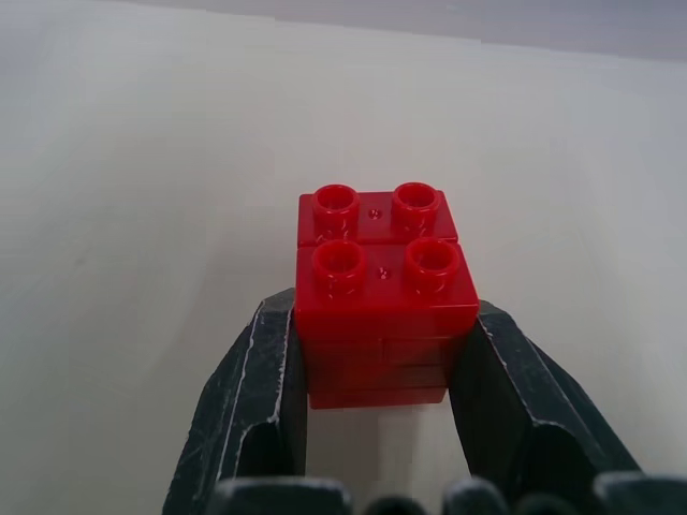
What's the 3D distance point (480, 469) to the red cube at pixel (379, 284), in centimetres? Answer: approx. 3.4 centimetres
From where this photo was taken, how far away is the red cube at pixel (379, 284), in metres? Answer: approx. 0.075 metres
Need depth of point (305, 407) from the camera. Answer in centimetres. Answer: approx. 7.5 centimetres
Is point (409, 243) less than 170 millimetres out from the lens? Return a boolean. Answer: true
